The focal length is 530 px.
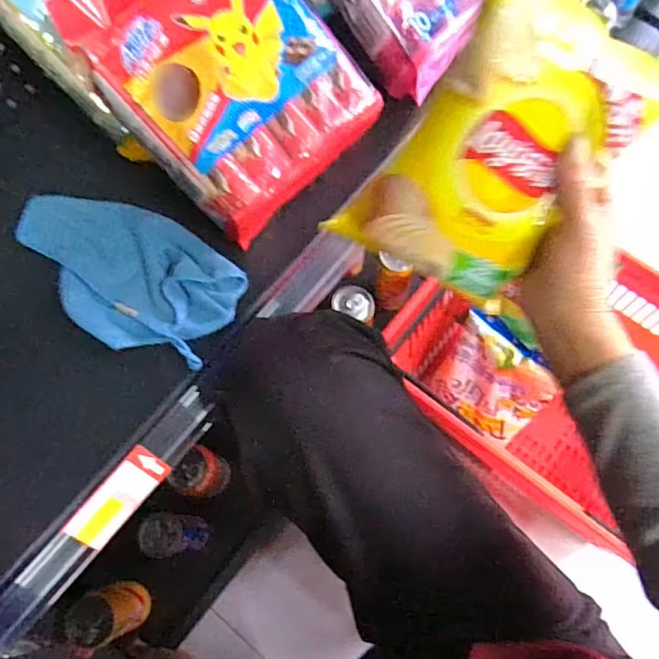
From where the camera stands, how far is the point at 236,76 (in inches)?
18.35

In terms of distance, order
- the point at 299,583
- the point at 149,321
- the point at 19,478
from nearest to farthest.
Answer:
the point at 149,321
the point at 19,478
the point at 299,583

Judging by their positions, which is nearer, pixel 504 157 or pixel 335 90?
pixel 504 157

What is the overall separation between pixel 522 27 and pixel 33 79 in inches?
19.12

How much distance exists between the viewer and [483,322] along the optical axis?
703 mm

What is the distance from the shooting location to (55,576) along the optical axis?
17.06 inches

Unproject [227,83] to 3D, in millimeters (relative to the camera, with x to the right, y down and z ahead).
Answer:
(-84, -201, 461)

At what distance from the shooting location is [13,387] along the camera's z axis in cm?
66.1

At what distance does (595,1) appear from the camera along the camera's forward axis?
89.3 cm

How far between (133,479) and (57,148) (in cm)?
39.4

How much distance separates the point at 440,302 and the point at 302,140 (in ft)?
1.046

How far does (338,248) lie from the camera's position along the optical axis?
0.527m

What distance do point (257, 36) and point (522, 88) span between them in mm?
245

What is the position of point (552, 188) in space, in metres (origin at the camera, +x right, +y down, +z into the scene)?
(0.157, -0.098, 0.380)

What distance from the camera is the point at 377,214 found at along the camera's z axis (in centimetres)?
41.2

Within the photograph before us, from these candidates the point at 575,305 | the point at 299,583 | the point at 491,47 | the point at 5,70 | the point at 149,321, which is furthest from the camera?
the point at 299,583

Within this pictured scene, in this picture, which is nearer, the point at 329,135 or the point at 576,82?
the point at 576,82

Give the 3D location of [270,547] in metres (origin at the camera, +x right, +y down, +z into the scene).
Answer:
(-0.090, 0.336, 0.780)

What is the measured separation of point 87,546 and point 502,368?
52.5 centimetres

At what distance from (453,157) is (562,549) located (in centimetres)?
63.8

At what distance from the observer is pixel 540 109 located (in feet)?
1.158

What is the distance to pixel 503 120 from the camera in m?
0.354

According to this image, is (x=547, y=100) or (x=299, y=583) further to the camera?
(x=299, y=583)
